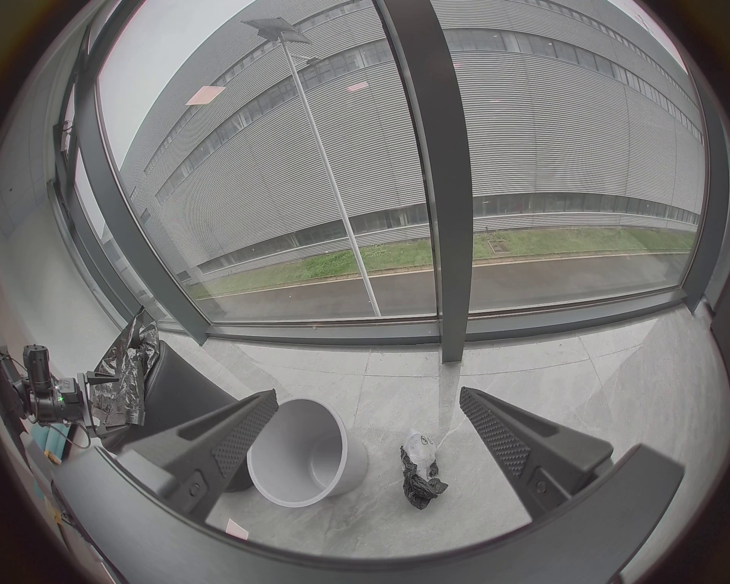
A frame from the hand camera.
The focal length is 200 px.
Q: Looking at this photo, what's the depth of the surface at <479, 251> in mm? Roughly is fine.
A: 519
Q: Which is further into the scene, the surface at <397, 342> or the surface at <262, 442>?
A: surface at <397, 342>
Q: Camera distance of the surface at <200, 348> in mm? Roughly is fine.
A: 1049
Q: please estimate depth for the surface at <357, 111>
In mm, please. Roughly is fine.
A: 345
